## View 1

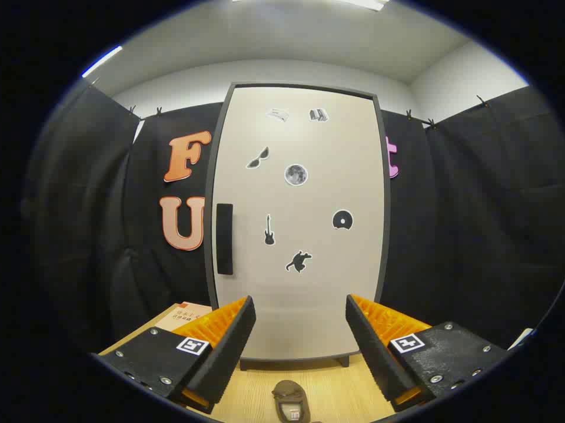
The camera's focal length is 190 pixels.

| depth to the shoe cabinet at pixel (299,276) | 34.5 centimetres |
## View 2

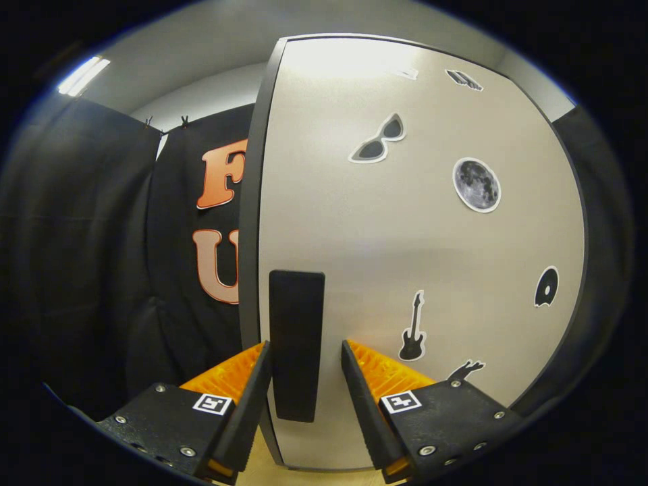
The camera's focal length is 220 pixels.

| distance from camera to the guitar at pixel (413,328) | 13.2 centimetres |
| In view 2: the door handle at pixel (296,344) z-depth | 12.3 centimetres |
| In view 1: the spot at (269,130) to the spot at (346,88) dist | 25.1 centimetres |
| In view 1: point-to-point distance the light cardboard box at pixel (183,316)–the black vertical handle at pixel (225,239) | 46.7 centimetres |
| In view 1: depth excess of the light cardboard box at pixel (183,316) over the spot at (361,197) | 14.6 centimetres |
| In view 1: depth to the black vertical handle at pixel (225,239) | 32.2 centimetres |
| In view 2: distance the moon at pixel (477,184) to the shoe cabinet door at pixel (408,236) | 7.3 centimetres |
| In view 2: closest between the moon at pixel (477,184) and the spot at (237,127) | the moon at pixel (477,184) |
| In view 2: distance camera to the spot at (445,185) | 13.2 centimetres |
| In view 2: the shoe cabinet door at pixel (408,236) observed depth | 13.5 centimetres |
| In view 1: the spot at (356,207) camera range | 35.6 centimetres |
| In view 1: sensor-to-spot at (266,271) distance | 34.3 centimetres |
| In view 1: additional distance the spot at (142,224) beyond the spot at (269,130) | 49.1 centimetres |
